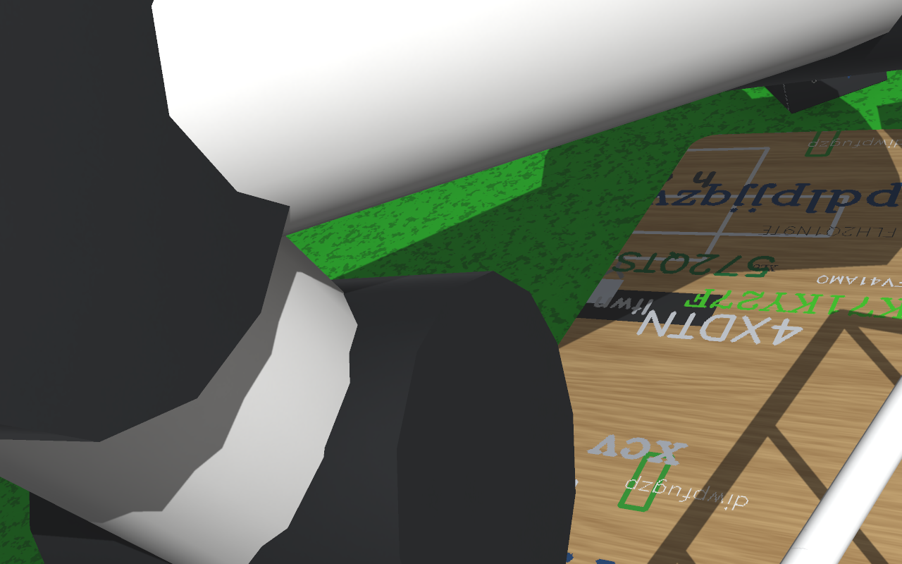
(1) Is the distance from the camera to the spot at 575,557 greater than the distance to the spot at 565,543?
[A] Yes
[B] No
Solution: A
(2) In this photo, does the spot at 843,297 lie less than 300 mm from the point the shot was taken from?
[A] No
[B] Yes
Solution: A
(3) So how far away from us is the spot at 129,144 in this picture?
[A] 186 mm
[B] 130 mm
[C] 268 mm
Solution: A
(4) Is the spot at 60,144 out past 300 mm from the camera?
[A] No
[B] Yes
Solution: A
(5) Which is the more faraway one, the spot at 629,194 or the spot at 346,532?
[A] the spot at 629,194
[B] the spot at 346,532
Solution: A
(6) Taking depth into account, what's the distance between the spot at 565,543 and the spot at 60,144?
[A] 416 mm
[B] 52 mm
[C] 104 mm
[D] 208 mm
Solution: D
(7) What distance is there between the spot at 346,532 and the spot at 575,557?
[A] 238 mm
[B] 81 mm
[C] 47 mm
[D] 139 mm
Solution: A
